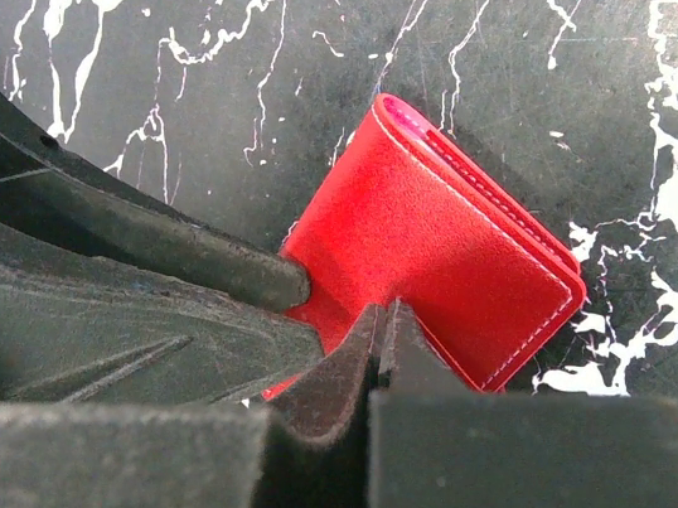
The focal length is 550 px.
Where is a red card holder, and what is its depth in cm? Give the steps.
Position in the image: (412, 232)
Opposite edges: (323, 185), (518, 367)
Span in the image = √((518 − 323)² + (367 − 185)²) = 267 px
Real span ≈ 7.5 cm
Depth = focal length × real span ÷ span in the image = 550 × 7.5 ÷ 267 = 15.4 cm
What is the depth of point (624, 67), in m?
0.131
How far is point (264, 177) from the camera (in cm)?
18.9
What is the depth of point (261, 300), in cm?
16.7
